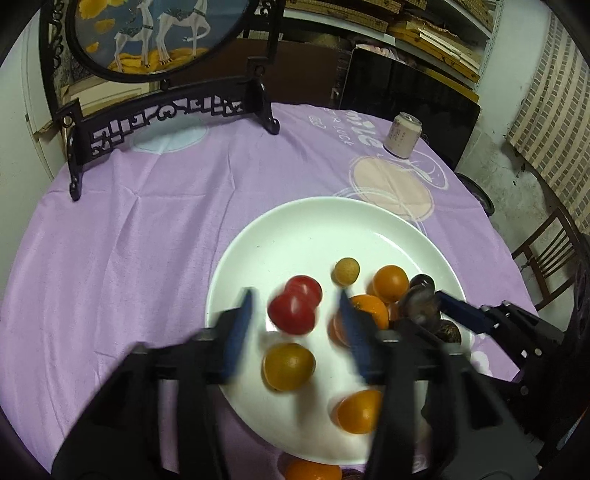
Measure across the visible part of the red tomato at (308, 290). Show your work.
True size ≈ 3.0 cm
Opposite edges: (290, 279), (321, 298)
Apparent size = sqrt((321 - 290)^2 + (298 - 279)^2) = 36 px
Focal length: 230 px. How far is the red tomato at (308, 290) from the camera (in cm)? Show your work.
Distance = focal length * true size / apparent size = 230 * 3.0 / 36 = 19.2 cm
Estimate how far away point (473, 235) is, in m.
0.311
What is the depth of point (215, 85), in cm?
32.1
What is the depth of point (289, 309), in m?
0.152
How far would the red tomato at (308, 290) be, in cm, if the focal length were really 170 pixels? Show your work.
Distance = focal length * true size / apparent size = 170 * 3.0 / 36 = 14.2 cm
